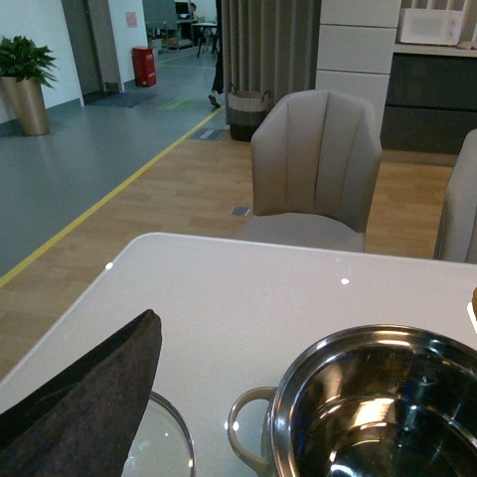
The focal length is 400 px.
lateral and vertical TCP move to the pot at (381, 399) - 3.5 in to the right, 10.8 in down
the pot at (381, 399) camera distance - 16.0 in
